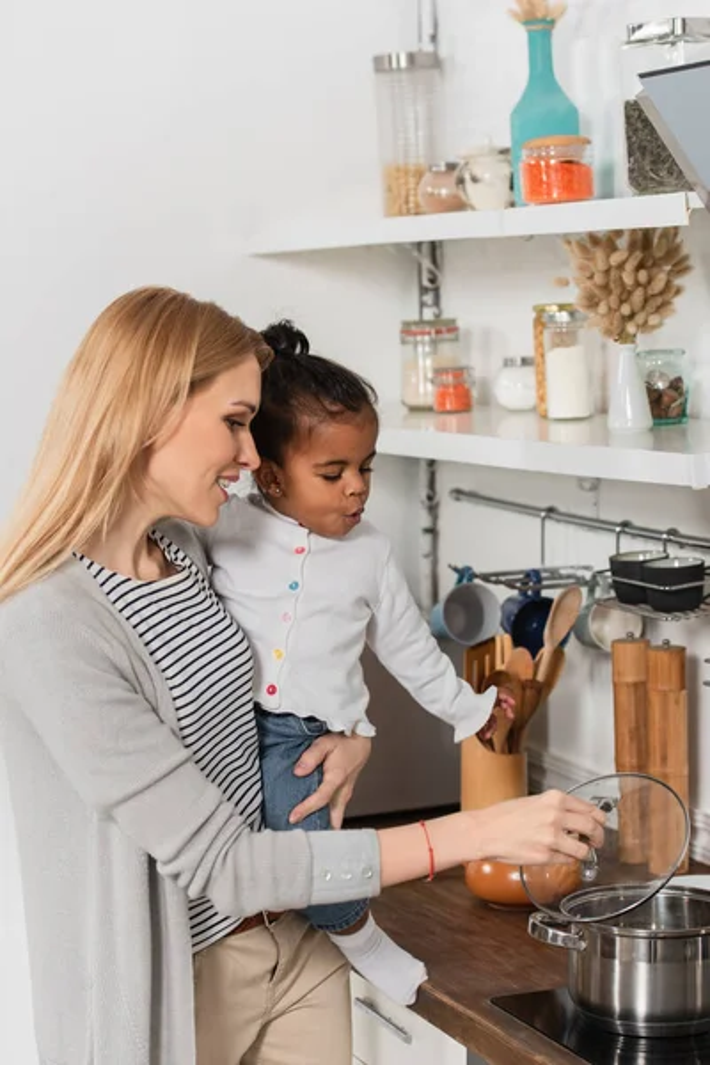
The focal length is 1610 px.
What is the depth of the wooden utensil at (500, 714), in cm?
212.9
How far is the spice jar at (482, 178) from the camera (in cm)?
215.0
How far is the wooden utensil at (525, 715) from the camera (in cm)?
213.1
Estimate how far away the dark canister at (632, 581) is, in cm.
197.0
